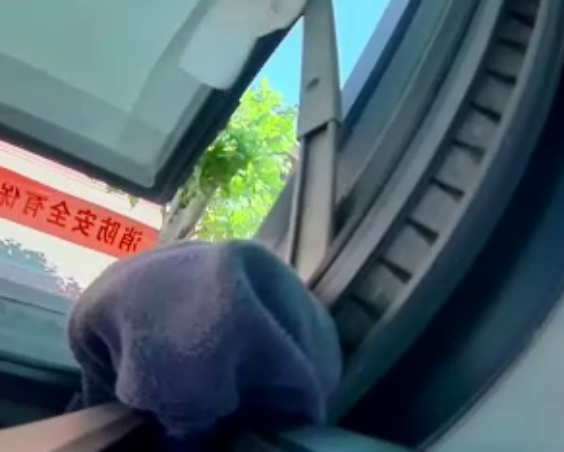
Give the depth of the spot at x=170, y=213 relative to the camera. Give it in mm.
around 3558 mm
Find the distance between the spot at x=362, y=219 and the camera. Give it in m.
around 0.108 m
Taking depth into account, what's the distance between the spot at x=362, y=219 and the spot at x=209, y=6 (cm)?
around 28.7 cm
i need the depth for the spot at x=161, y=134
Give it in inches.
around 12.9 in
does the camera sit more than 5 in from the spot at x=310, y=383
nope
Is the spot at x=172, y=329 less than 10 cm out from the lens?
yep
